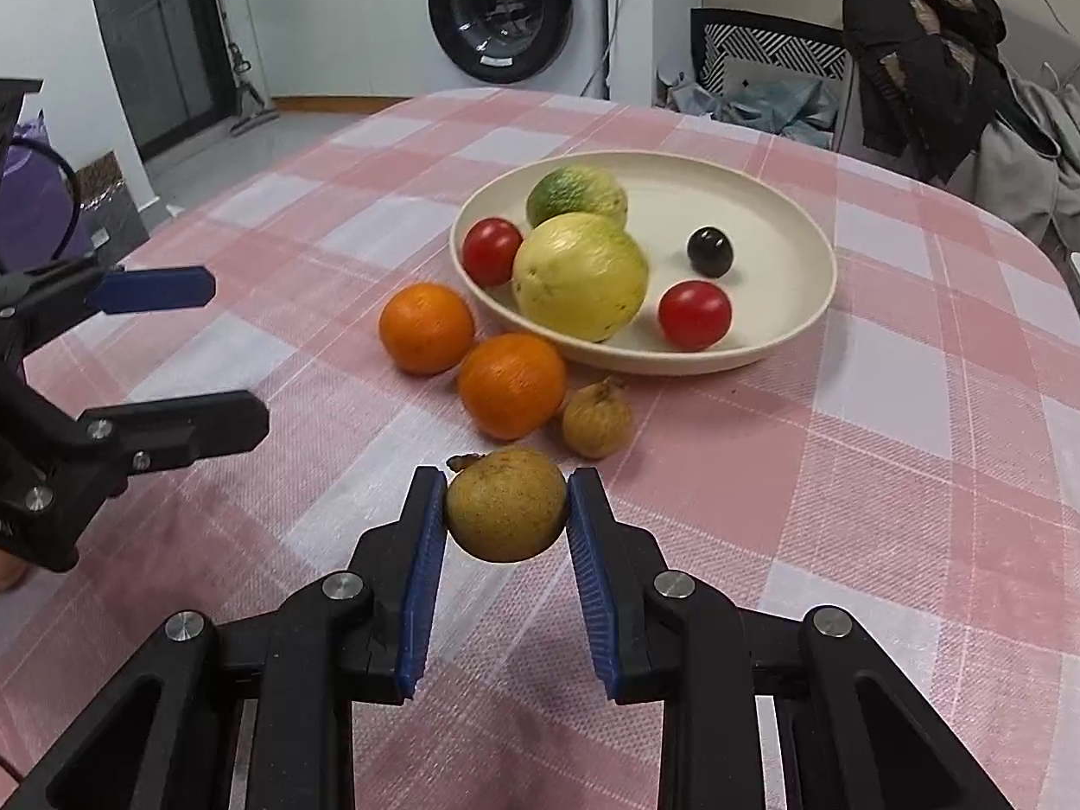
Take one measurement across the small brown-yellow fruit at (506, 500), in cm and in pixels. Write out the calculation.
Physical size: about 2.6 cm
Opposite edges: (506, 446), (506, 563)
Apparent size = 563 - 446 = 117 px
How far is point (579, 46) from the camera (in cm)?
125.2
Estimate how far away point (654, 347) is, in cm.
21.6
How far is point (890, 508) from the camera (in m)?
0.149
